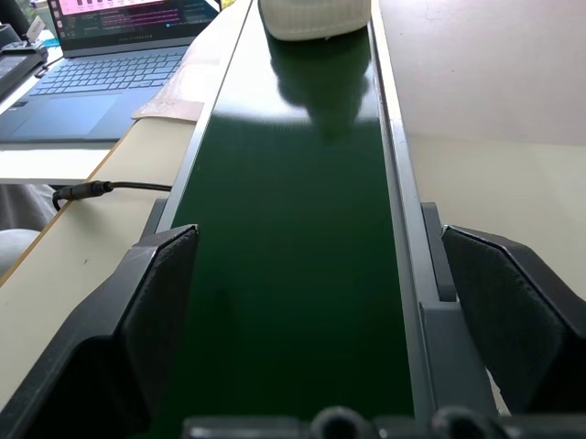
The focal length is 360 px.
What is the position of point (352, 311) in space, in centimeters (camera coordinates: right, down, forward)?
(1.8, 2.7, 10.8)

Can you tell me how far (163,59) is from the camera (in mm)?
555

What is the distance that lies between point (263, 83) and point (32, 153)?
39.4cm

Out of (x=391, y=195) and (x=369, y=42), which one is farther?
(x=369, y=42)

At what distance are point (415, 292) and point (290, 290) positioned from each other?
38 millimetres

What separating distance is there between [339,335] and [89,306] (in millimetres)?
67

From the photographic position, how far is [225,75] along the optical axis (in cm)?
21.3

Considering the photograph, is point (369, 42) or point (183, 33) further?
point (183, 33)

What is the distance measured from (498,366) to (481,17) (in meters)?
0.351

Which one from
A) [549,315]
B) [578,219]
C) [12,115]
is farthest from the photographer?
[12,115]

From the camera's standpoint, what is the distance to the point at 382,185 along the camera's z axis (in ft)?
0.450

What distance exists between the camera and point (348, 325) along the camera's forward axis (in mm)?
106

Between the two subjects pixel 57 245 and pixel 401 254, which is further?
pixel 57 245

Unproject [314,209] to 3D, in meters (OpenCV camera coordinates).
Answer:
(0.008, -0.004, 0.133)

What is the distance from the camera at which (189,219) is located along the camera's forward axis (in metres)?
0.135

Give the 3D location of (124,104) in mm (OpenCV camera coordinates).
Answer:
(-227, -156, 481)

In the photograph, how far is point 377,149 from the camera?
15.0cm

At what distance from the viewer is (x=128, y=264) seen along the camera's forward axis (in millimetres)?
73

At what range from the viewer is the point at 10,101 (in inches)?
21.61

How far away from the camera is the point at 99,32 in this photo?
59.3 cm

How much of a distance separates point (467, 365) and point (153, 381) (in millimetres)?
70

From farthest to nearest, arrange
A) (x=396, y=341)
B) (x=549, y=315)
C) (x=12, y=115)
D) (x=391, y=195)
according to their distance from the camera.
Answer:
1. (x=12, y=115)
2. (x=391, y=195)
3. (x=396, y=341)
4. (x=549, y=315)

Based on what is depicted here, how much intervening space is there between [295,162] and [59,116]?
1.573 ft
